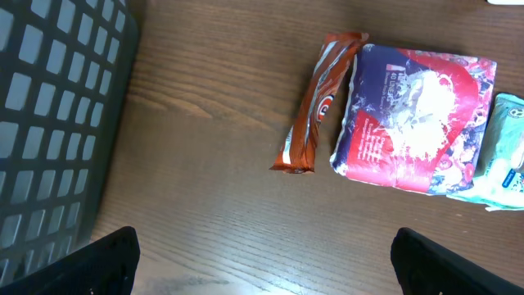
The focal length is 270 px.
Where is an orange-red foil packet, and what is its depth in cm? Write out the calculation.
Pixel: (342, 44)
Edge pixels: (291, 172), (349, 33)
Size in the image = sqrt((349 - 291)^2 + (172 - 33)^2) = 151 px
Actual size ≈ 17.0 cm
Distance = focal length * actual size / size in the image = 270 * 17.0 / 151 = 30.4 cm
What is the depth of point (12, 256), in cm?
21.9
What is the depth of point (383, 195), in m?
0.296
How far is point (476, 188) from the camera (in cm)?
25.1
